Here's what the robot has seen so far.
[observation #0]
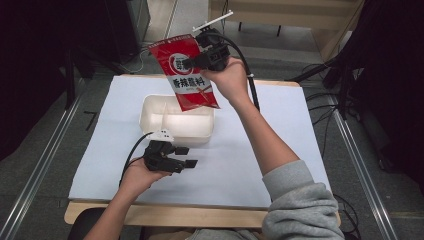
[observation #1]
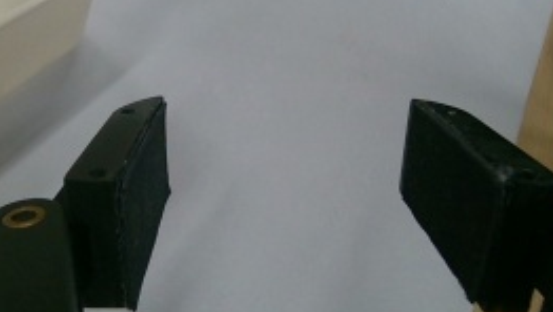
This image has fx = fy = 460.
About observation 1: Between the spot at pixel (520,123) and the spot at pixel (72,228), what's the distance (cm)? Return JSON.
{"value_cm": 28.7}
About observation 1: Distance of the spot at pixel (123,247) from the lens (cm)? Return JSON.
{"value_cm": 7.5}
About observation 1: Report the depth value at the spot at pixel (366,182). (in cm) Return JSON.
{"value_cm": 22.0}
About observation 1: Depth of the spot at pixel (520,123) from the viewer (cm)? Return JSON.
{"value_cm": 29.2}
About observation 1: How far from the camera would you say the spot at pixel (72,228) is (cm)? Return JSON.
{"value_cm": 7.3}
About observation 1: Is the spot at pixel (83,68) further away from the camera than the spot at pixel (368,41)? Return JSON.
{"value": false}
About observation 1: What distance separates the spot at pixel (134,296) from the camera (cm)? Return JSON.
{"value_cm": 8.2}
